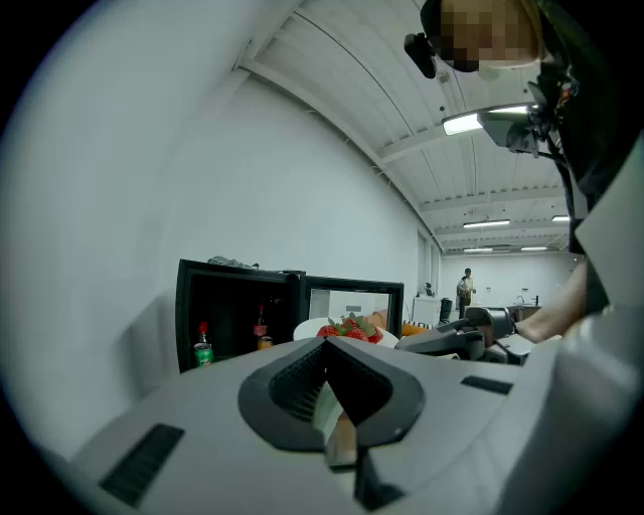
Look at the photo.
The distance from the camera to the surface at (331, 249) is 1.36 metres.
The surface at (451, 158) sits 1.55 metres from the camera.
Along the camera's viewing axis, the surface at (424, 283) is 3.54 metres out.
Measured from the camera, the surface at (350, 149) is 1.62 metres away.
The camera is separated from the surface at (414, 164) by 1.89 metres.
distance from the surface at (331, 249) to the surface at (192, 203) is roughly 1.08 metres
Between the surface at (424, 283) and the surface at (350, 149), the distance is 3.59 metres.
